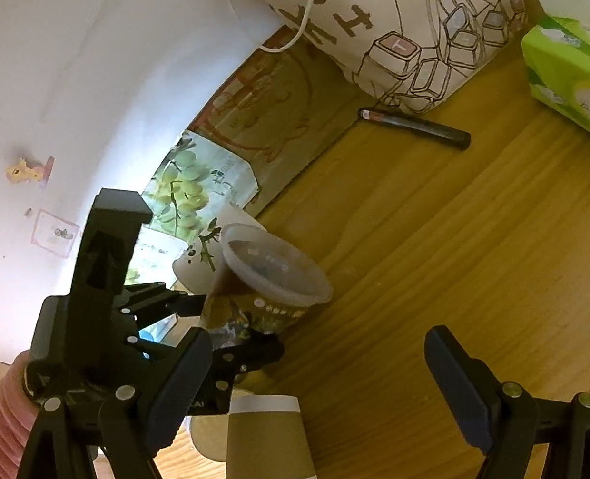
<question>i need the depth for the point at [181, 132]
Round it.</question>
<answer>The point at [181, 132] sits about 12 inches away.</answer>
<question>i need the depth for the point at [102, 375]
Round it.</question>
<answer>The point at [102, 375] sits about 4 inches away.</answer>
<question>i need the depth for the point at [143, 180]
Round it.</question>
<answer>The point at [143, 180] sits about 13 inches away.</answer>
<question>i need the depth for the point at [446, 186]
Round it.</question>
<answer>The point at [446, 186] sits about 7 inches away.</answer>
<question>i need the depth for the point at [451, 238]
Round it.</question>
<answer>The point at [451, 238] sits about 7 inches away.</answer>
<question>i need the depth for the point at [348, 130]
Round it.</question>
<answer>The point at [348, 130] sits about 11 inches away.</answer>
